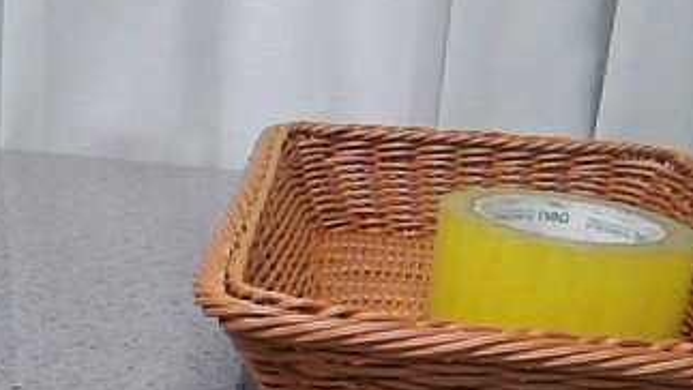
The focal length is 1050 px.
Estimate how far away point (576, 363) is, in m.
0.29
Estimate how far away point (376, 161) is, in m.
0.60
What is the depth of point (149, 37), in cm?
74.6
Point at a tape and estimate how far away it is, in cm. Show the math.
Location: (548, 260)
Endpoints: (434, 249), (692, 277)
Size in the image = √((692 - 434)² + (277 - 249)²) = 260 px
Actual size ≈ 10.4 cm
Depth = focal length · actual size / size in the image = 1050 · 10.4 / 260 = 42.0 cm
